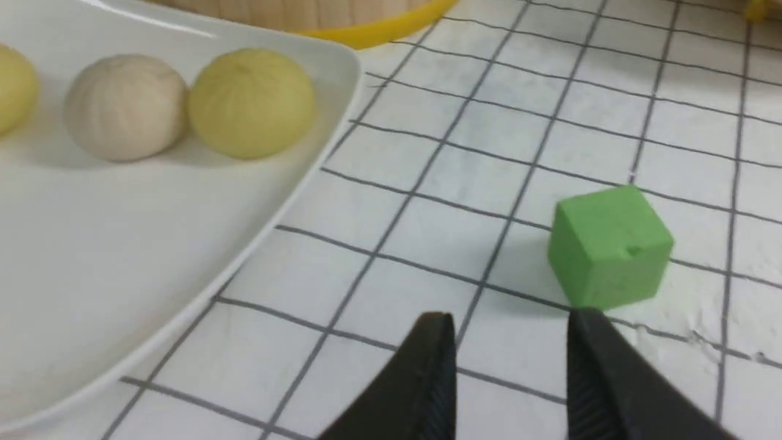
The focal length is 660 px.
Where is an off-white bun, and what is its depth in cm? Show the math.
Position in the image: (125, 101)
Edges: (125, 55), (125, 160)
Size in pixels = 160 - 55 = 105 px
Actual size: about 4.7 cm
Depth = focal length * actual size / size in pixels = 660 * 4.7 / 105 = 29.5 cm
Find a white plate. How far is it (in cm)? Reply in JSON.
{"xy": [128, 236], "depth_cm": 27.7}
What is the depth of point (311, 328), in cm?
25.3
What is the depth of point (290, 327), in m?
0.253
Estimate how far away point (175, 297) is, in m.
0.255
